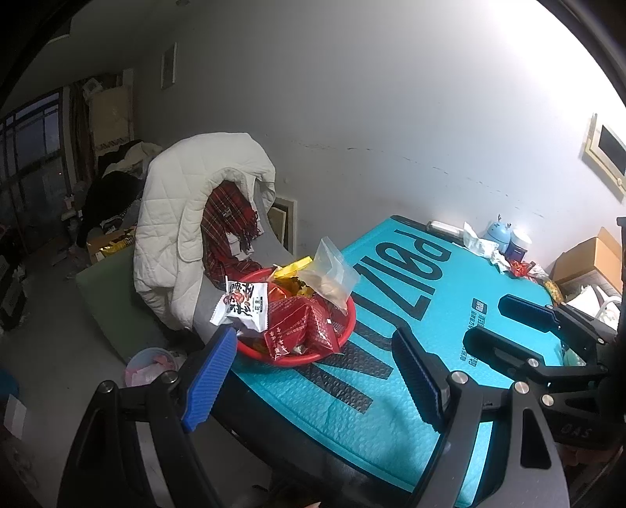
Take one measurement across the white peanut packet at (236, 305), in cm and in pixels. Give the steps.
Physical size ≈ 6.2 cm
Edge pixels: (215, 305), (268, 307)
Size in the image = sqrt((268 - 215)^2 + (307 - 305)^2) = 53 px
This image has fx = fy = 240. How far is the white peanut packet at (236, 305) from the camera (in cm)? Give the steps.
Depth = focal length * physical size / size in the image = 240 * 6.2 / 53 = 28.1 cm
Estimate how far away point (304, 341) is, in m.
0.254
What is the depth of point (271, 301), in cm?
29.6
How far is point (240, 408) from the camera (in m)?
0.242
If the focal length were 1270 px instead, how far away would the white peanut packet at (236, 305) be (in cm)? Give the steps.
Depth = focal length * physical size / size in the image = 1270 * 6.2 / 53 = 148.6 cm
